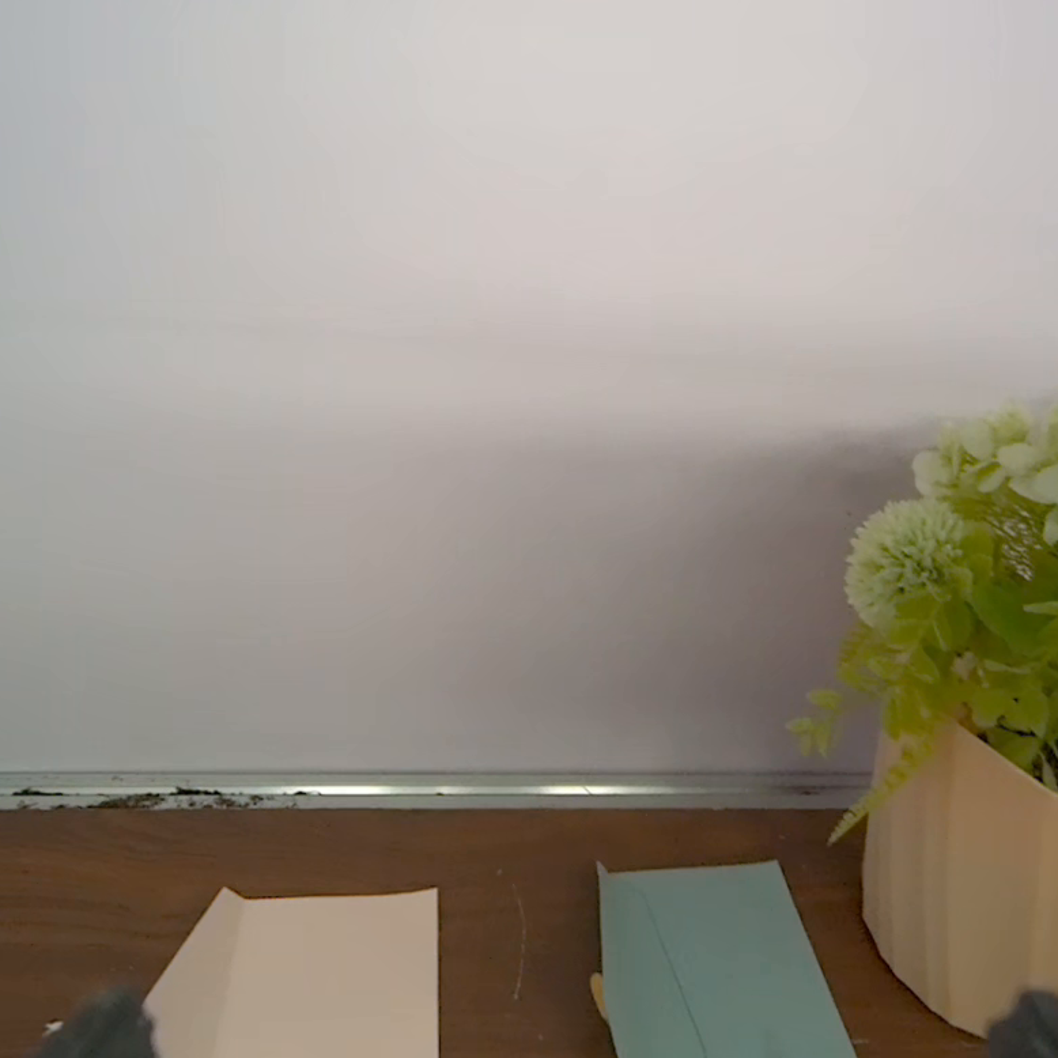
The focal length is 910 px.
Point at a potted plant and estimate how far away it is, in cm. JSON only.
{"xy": [1004, 574], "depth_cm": 39.1}
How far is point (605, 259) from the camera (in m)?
0.469
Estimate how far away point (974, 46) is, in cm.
44.2
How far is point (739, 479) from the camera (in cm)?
53.5
